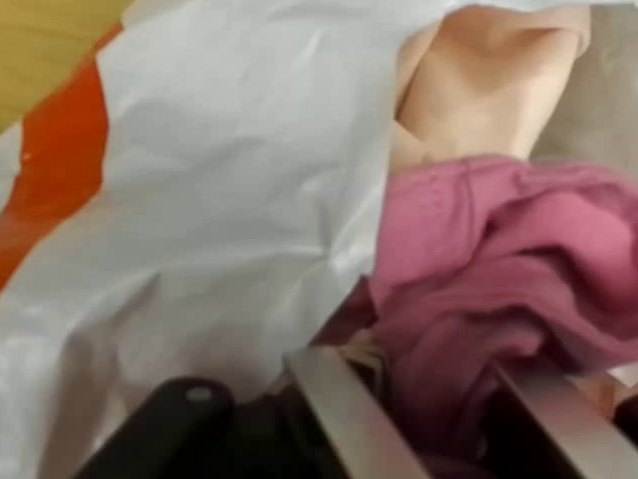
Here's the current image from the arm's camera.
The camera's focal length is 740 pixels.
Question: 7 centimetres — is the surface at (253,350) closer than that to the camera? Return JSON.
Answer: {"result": false}

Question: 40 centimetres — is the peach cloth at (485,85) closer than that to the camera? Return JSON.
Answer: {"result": true}

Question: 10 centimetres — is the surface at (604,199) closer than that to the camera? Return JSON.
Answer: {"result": false}

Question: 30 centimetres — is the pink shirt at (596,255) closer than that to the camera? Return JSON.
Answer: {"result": true}

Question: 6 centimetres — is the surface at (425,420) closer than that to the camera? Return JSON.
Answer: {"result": false}

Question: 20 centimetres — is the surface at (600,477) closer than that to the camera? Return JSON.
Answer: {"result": true}

